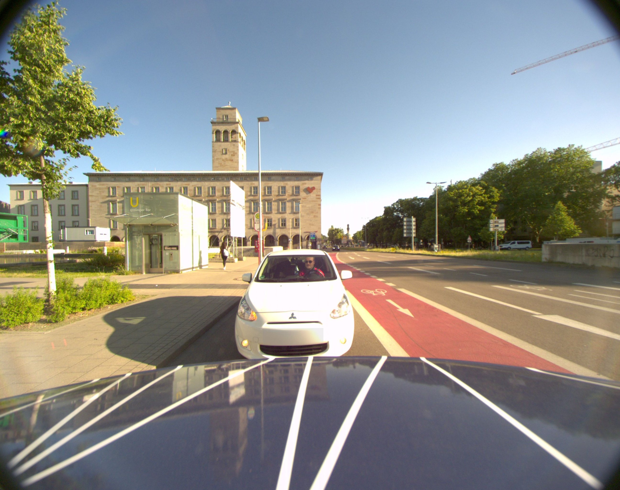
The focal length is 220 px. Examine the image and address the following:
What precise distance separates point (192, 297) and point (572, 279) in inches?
552

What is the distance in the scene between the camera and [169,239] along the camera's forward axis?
11282 mm

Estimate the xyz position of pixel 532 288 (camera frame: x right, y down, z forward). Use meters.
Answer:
(7.42, 1.37, 7.30)

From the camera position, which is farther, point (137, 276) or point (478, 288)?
point (137, 276)

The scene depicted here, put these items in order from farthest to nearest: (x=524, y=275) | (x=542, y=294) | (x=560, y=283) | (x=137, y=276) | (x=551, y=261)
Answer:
1. (x=551, y=261)
2. (x=137, y=276)
3. (x=524, y=275)
4. (x=560, y=283)
5. (x=542, y=294)

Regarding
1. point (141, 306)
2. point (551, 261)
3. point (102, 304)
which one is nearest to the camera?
point (102, 304)

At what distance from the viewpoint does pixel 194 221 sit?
1290 cm

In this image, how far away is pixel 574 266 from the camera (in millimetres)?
10909

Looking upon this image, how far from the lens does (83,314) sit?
481 cm

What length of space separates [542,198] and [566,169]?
459 inches

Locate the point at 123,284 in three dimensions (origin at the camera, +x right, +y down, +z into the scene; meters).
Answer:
(-7.71, 1.51, 8.95)

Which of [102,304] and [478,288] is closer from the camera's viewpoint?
[102,304]

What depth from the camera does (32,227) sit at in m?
58.1

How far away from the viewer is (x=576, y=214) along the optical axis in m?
50.7

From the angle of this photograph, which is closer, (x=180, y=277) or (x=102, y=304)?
(x=102, y=304)

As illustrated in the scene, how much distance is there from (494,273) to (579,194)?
2590 inches

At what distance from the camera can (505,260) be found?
1490 centimetres

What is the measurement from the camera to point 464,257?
726 inches

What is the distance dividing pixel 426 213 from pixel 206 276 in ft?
216

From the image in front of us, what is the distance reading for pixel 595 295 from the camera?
6141mm

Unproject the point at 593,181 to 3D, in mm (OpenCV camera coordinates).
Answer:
(68917, -16030, 53243)

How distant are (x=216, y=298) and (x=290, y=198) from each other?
51.2 m

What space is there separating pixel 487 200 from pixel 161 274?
63.9 metres
